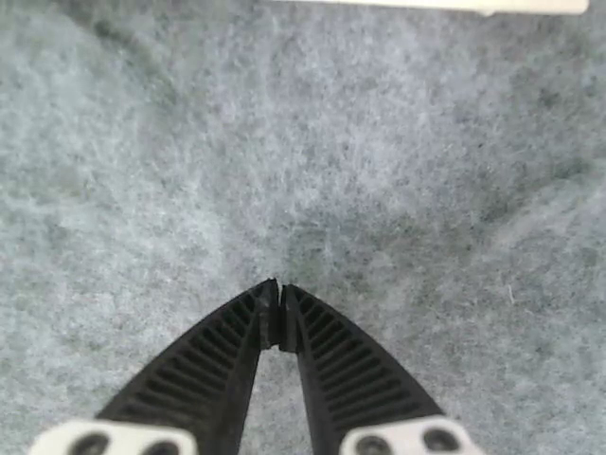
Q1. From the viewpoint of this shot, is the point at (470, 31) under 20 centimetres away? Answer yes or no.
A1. Yes

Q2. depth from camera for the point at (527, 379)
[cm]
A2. 13.9 centimetres from the camera.

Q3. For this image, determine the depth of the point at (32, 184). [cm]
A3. Its depth is about 11.3 centimetres.

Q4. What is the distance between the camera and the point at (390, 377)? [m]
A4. It's roughly 0.088 metres from the lens.

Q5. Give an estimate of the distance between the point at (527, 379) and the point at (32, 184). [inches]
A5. Somewhere around 6.2 inches.

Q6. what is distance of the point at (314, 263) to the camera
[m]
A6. Around 0.124 metres.

